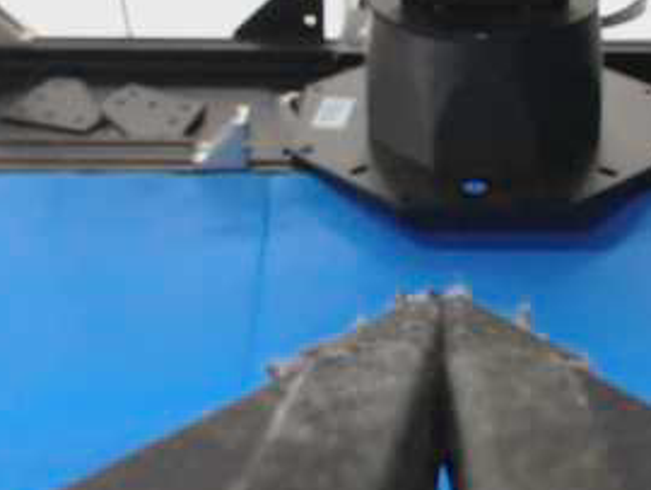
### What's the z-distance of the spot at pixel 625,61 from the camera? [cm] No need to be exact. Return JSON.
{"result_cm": 95}

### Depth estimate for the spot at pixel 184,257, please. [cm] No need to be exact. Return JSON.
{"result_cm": 76}

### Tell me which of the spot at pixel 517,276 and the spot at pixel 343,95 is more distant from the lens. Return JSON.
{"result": "spot at pixel 343,95"}

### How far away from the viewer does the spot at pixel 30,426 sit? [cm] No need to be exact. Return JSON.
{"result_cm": 64}

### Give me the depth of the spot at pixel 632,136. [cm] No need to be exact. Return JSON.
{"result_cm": 83}

